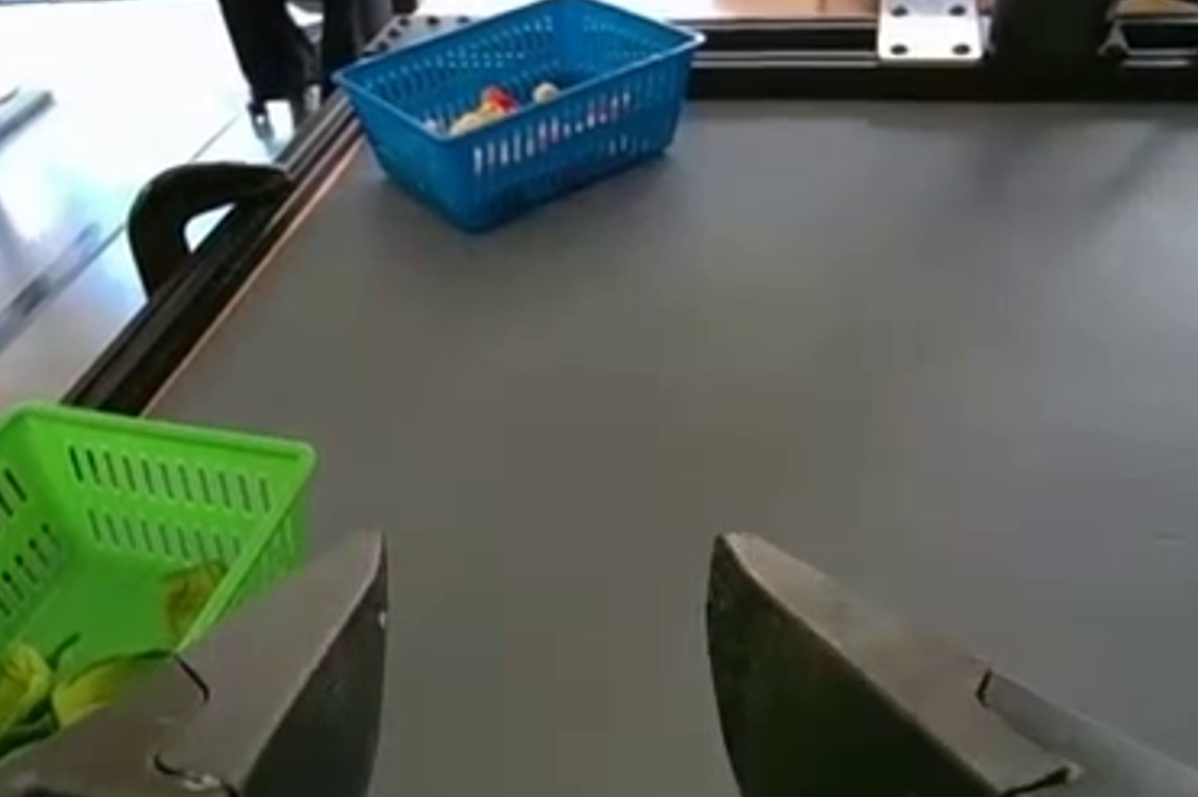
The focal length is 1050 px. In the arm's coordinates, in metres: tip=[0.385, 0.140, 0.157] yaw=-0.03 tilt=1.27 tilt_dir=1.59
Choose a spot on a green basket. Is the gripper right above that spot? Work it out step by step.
Green basket: at (4, 614)
Spot straight below the gripper: below the picture
Offset right in the picture ≈ -0.180 m
Offset up in the picture ≈ 0.147 m
Picture right, in the arm's axes = (cos(yaw), sin(yaw)) = (cos(-0.03), sin(-0.03)) = (1.000, -0.030)
Picture up, in the arm's axes = (-sin(yaw), cos(yaw)) = (0.030, 1.000)
Move = offset right × picture right + offset up × picture up = -0.180 × (1.000, -0.030) + 0.147 × (0.030, 1.000) = (-0.176, 0.152) m
Target = tip + move = (0.385, 0.140) + (-0.176, 0.152) = (0.209, 0.292) m
Distance to move = √((-0.176)² + 0.152²) = 0.233 m
Lined up (within 0.02 m)? 0.233 ≥ 0.02, so no
